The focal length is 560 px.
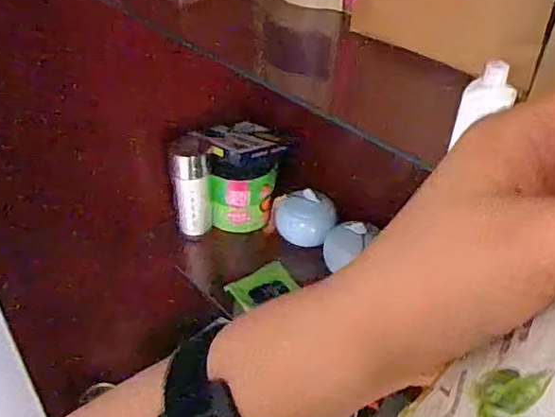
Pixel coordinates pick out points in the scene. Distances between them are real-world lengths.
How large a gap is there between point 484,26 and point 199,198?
1.810ft

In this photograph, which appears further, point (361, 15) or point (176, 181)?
point (176, 181)

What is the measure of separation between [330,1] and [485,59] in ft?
0.801

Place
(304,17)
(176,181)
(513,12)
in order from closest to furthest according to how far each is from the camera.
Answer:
(513,12), (304,17), (176,181)

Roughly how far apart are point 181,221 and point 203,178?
9.4 cm

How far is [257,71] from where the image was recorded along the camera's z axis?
887 mm

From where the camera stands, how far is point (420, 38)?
614 mm

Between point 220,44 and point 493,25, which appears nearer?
point 493,25

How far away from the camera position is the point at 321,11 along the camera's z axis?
0.775 meters

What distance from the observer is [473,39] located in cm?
59.8

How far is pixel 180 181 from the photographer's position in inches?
36.79

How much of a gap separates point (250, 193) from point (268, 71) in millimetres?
229

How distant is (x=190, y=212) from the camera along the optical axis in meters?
0.989

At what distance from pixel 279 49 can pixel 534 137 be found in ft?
2.395

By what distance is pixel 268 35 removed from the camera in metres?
0.845

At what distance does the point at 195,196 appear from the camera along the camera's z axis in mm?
972

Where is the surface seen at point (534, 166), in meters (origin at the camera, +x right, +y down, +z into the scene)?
(0.078, -0.013, 0.172)

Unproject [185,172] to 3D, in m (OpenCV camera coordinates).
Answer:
(-0.153, -0.060, 0.938)

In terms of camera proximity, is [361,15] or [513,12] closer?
[513,12]

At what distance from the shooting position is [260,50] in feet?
2.845

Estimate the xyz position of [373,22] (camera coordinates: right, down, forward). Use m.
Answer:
(0.107, -0.208, 0.632)

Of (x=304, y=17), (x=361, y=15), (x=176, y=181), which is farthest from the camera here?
(x=176, y=181)

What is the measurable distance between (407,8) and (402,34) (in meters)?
0.028
